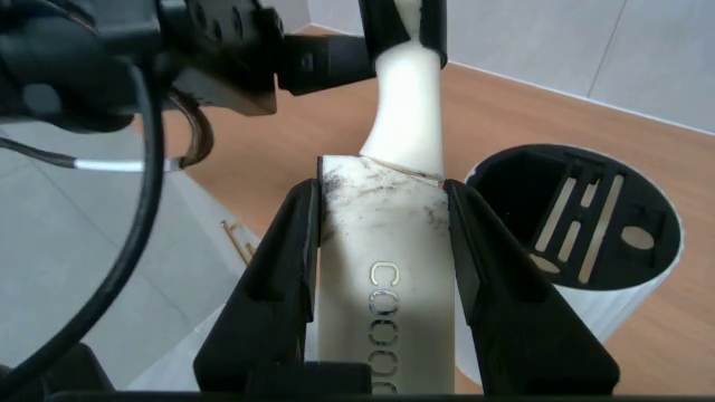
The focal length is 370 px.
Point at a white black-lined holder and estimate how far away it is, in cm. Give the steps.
Location: (589, 217)
Edge pixels: (529, 145), (652, 291)
Span in the image = sqrt((652 - 529)**2 + (291 - 145)**2) = 191 px
Physical span ~ 13.6 cm
Depth = focal length * physical span / span in the image = 370 * 13.6 / 191 = 26.3 cm
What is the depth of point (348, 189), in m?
0.14
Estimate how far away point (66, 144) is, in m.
0.79
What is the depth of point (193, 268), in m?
1.17
